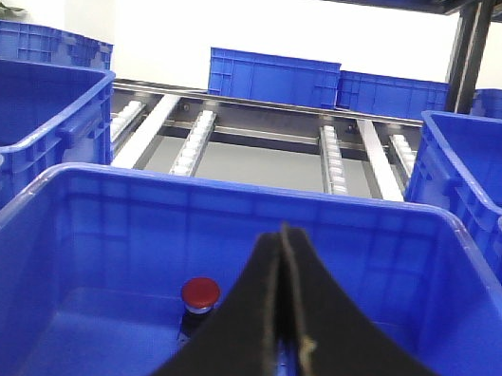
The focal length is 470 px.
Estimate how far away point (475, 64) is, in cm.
187.6
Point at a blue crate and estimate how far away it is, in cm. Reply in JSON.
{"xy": [57, 120], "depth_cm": 59.5}
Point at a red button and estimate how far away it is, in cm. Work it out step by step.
Position in the image: (200, 293)
Edges: (181, 292), (219, 292)
Apparent size = 219 − 181 = 38 px
Actual size ≈ 3.7 cm
Depth = focal length × actual size ÷ apparent size = 470 × 3.7 ÷ 38 = 45.8 cm
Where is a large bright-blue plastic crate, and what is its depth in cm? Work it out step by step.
Position in the image: (240, 73)
Edges: (211, 70), (336, 86)
Apparent size = √((336 − 211)² + (86 − 70)²) = 126 px
Actual size ≈ 41.4 cm
Depth = focal length × actual size ÷ apparent size = 470 × 41.4 ÷ 126 = 154.4 cm
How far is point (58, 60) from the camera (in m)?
1.587
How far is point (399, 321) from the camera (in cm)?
55.1
